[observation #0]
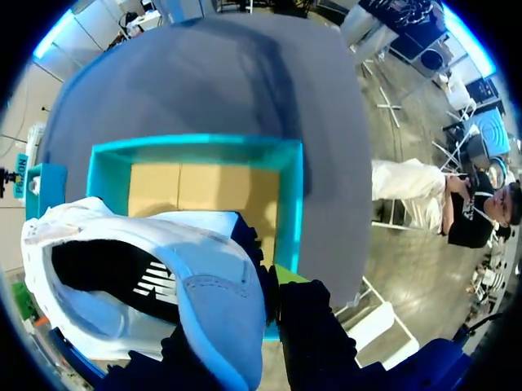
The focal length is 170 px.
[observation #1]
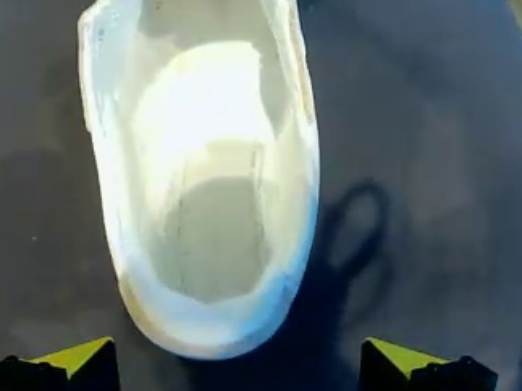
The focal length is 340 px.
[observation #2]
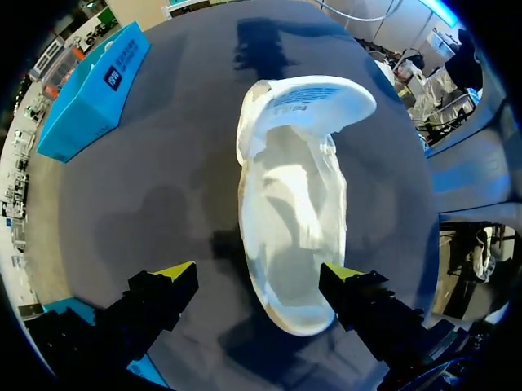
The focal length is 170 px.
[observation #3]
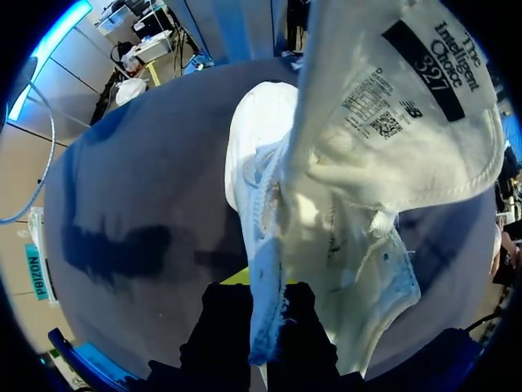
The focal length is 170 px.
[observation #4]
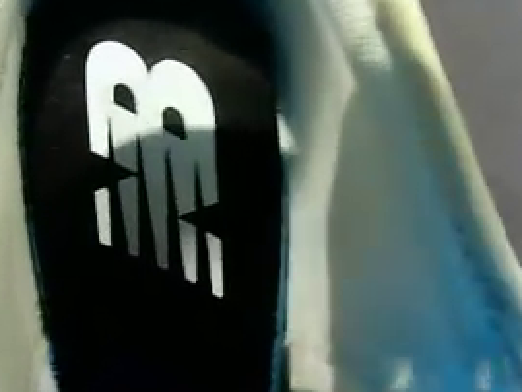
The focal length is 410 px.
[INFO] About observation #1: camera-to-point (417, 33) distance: 0.240m.
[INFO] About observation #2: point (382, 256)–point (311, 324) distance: 0.189m.
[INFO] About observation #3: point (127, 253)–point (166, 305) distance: 0.093m.
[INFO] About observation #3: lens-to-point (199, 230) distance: 0.178m.
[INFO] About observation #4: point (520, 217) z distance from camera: 0.142m.
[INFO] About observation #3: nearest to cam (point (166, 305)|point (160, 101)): Point (166, 305).
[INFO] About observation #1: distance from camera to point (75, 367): 0.068m.
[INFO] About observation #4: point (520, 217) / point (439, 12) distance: 0.089m.
